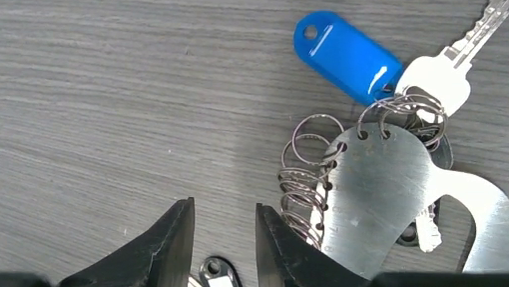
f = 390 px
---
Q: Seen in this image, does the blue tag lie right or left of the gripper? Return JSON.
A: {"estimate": "right"}
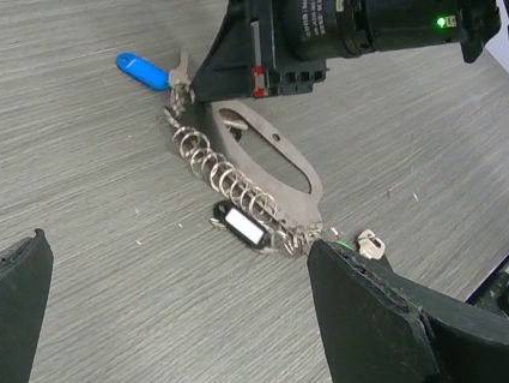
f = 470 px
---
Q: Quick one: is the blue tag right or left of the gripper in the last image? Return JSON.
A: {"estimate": "left"}
